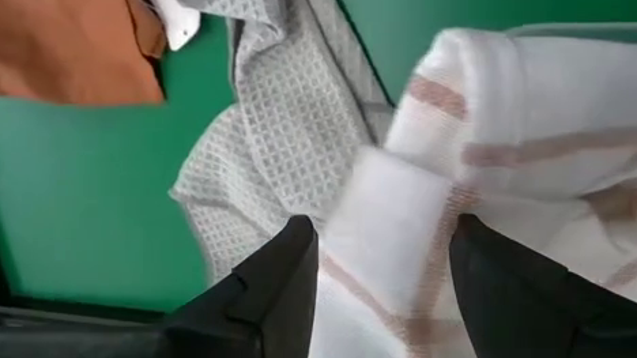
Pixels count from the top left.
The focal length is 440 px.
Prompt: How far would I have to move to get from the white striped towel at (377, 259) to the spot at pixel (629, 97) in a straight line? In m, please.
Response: 0.085 metres

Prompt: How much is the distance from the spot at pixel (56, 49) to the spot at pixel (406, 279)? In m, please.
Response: 0.340 metres

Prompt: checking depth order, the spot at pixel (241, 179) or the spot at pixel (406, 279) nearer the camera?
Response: the spot at pixel (406, 279)

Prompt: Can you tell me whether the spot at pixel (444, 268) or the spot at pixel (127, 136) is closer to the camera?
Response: the spot at pixel (444, 268)

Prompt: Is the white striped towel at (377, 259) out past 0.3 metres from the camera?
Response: no

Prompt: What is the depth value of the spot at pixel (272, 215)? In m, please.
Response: 0.296 metres

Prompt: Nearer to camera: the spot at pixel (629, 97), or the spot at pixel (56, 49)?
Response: the spot at pixel (629, 97)

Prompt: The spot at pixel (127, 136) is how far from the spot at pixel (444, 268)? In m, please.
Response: 0.309 metres

